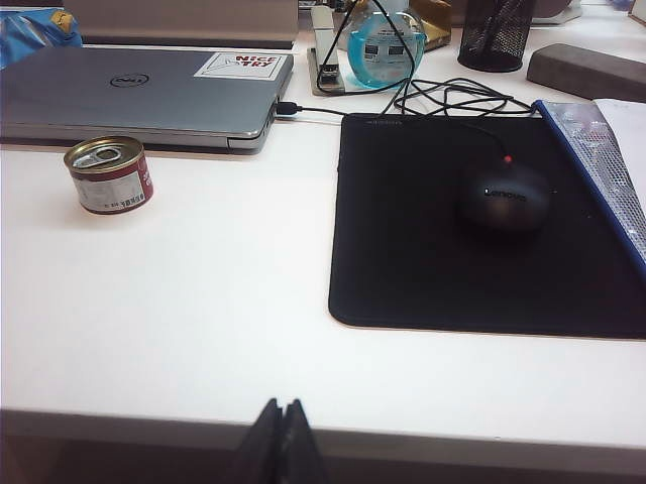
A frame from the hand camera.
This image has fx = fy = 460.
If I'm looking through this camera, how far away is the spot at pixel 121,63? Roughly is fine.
54 centimeters
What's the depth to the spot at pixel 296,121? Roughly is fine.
47 centimeters
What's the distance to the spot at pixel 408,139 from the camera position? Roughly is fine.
44 centimeters
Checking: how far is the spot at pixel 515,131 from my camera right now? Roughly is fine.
45 centimeters
